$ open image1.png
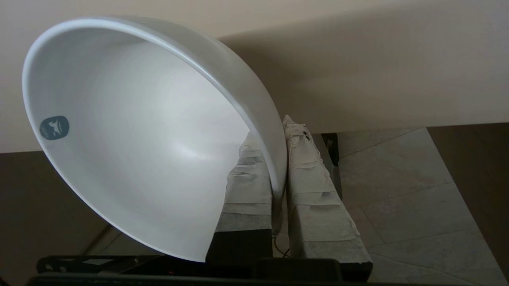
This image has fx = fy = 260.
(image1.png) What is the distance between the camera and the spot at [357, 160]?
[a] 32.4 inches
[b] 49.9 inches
[b] 49.9 inches
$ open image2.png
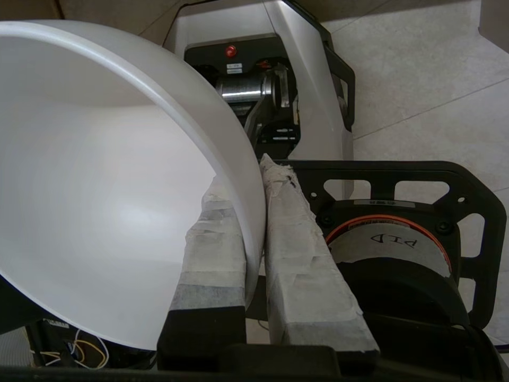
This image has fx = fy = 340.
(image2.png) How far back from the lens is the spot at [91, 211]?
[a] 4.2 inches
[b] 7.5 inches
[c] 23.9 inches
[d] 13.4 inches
[b] 7.5 inches
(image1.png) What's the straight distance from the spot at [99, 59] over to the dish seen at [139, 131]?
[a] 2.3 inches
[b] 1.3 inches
[a] 2.3 inches
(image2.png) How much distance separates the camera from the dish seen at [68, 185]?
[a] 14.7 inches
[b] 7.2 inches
[b] 7.2 inches
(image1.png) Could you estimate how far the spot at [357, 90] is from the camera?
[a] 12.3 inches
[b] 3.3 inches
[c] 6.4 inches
[c] 6.4 inches
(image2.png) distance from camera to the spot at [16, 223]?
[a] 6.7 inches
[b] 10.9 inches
[a] 6.7 inches
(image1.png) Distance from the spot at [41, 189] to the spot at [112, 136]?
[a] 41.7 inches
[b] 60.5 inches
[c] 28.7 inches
[a] 41.7 inches
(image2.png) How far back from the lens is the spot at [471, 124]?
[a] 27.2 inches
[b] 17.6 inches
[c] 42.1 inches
[c] 42.1 inches
